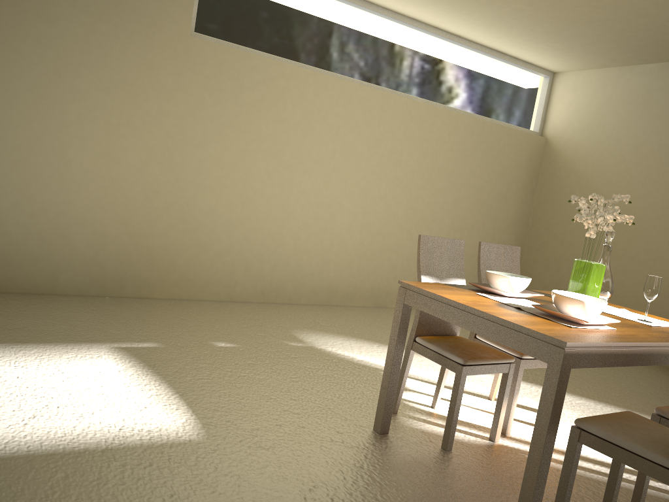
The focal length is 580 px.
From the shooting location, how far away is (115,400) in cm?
282

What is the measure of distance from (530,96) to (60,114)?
5.19 meters

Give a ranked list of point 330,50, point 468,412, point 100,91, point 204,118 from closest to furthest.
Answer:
point 468,412 → point 100,91 → point 204,118 → point 330,50

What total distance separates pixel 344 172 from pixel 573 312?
349cm

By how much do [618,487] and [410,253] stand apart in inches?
156

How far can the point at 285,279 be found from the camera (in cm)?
557

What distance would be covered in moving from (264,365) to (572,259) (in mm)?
4356

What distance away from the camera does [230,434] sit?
2.67 meters

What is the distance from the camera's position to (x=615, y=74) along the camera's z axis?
6.37 meters

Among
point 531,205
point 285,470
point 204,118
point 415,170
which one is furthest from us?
point 531,205

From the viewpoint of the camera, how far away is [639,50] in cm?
568

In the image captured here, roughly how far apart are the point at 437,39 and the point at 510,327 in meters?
4.58

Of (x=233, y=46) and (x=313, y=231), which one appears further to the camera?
(x=313, y=231)

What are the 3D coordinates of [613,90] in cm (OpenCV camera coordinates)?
(307, -177, 638)

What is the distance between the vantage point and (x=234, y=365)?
143 inches

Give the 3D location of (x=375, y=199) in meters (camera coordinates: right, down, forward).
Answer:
(0.42, -0.53, 5.93)

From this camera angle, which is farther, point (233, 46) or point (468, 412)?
point (233, 46)

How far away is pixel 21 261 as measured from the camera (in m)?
4.38

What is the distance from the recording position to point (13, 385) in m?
2.80

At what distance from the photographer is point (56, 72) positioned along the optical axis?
427 centimetres

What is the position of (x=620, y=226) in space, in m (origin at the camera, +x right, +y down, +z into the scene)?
(3.05, -0.26, 6.18)

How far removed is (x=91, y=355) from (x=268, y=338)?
1323 mm

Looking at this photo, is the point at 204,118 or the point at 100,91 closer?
the point at 100,91
